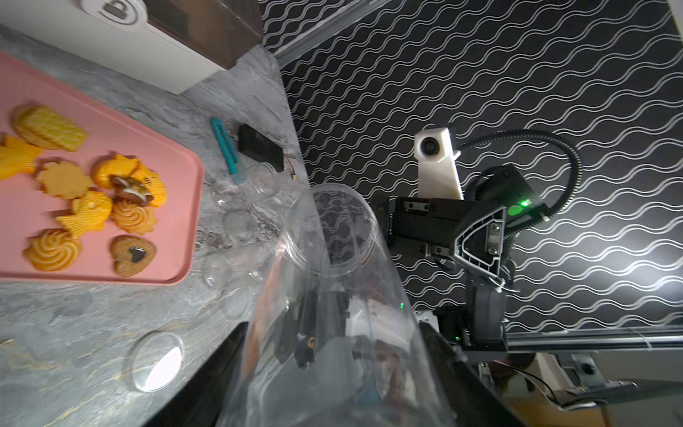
- Tell me the distance between the surface at 205,279 and the surface at 201,31.
- I get 0.356 m.
- Tell me the distance between the cookies near 93,207 and the surface at 146,58.
- I get 0.208 m.
- Tell me the distance between the surface at 118,275 and the tray near 148,148.
- I get 0.184 m.
